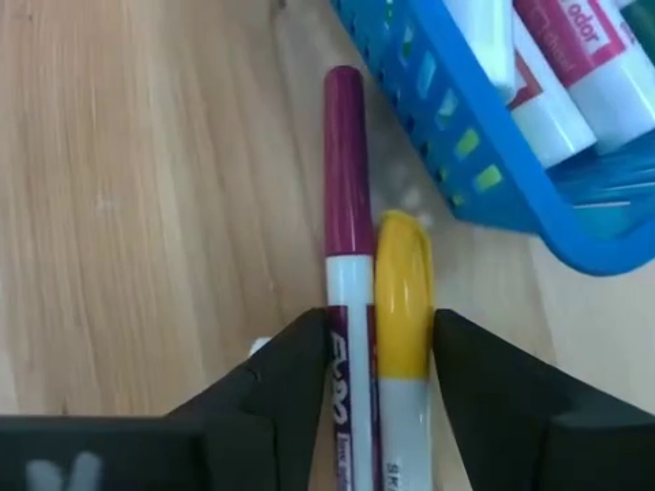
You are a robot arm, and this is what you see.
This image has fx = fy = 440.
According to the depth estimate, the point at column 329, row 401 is 104 millimetres from the camera.
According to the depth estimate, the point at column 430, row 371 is 107 millimetres from the camera.
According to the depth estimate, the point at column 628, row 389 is 108 millimetres from the camera.
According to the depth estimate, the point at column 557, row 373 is 70 millimetres from the camera.
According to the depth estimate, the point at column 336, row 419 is 97 millimetres from the camera.
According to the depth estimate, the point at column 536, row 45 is 95 millimetres from the camera.
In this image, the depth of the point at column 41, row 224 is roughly 106 millimetres.
